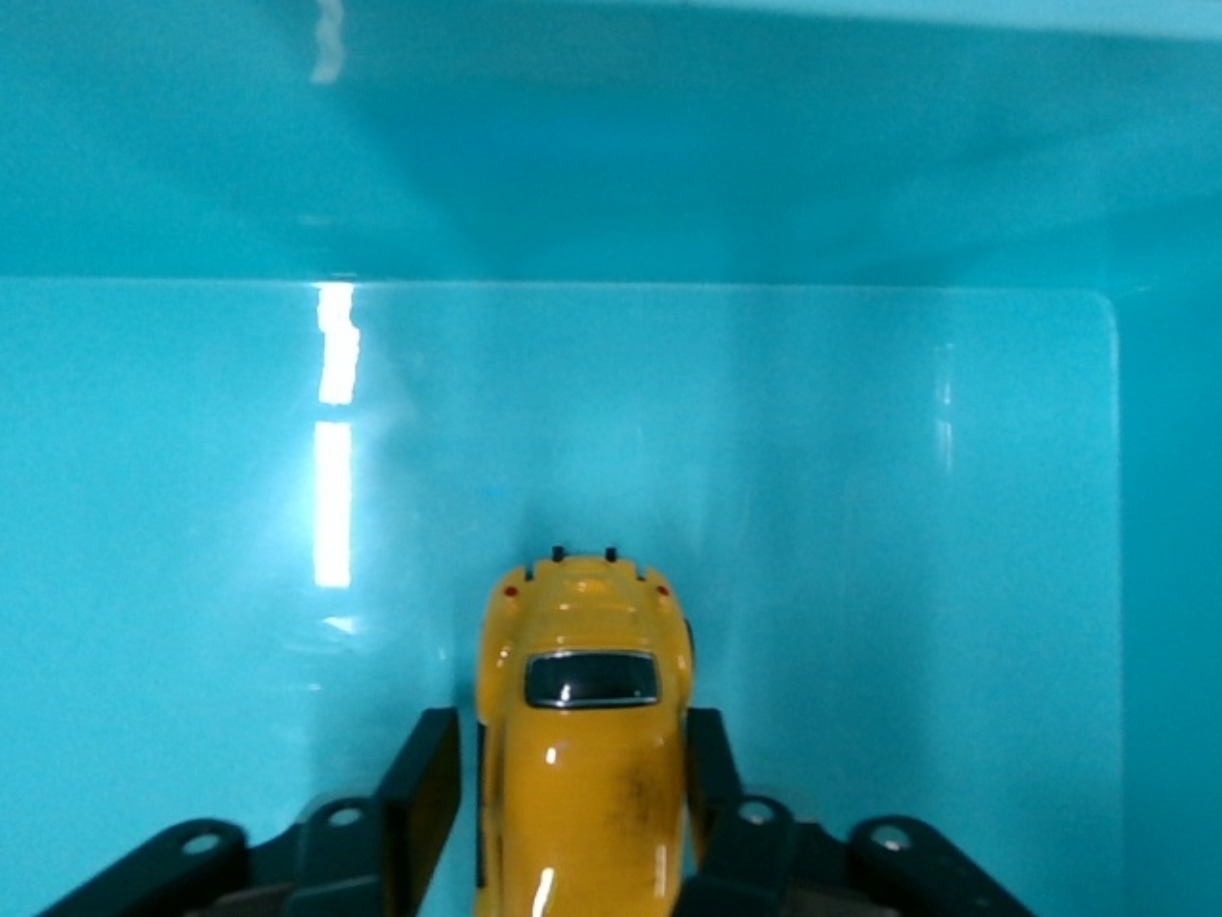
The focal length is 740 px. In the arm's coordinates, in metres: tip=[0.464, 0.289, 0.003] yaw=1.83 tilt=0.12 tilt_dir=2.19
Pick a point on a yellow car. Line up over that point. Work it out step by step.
Yellow car: at (583, 688)
Going straight down, the gripper lands at: (570, 746)
Gap right in the image ≈ 0.001 m
Gap up in the image ≈ 0.024 m
Image right, in the arm's axes = (cos(yaw), sin(yaw)) = (cos(1.83), sin(1.83)) = (-0.256, 0.967)
Image up, in the arm's axes = (-sin(yaw), cos(yaw)) = (-0.967, -0.256)
Move = gap right × image right + gap up × image up = 0.001 × (-0.256, 0.967) + 0.024 × (-0.967, -0.256) = (-0.023, -0.005) m
Goal = tip + move = (0.464, 0.289) + (-0.023, -0.005) = (0.441, 0.284) m
Distance to move = √((-0.023)² + (-0.005)²) = 0.024 m
Lined up before the move (within 0.02 m)? 0.024 ≥ 0.02, so no
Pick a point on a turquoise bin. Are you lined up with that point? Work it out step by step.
Turquoise bin: at (812, 304)
Going straight down, the gripper lands at: (570, 746)
Gap right in the image ≈ 0.062 m
Gap up in the image ≈ 0.101 m
Image right, in the arm's axes = (cos(yaw), sin(yaw)) = (cos(1.83), sin(1.83)) = (-0.256, 0.967)
Image up, in the arm's axes = (-sin(yaw), cos(yaw)) = (-0.967, -0.256)
Move = gap right × image right + gap up × image up = 0.062 × (-0.256, 0.967) + 0.101 × (-0.967, -0.256) = (-0.114, 0.034) m
Goal = tip + move = (0.464, 0.289) + (-0.114, 0.034) = (0.350, 0.323) m
Distance to move = √((-0.114)² + 0.034²) = 0.119 m
Lined up (within 0.02 m)? 0.119 ≥ 0.02, so no
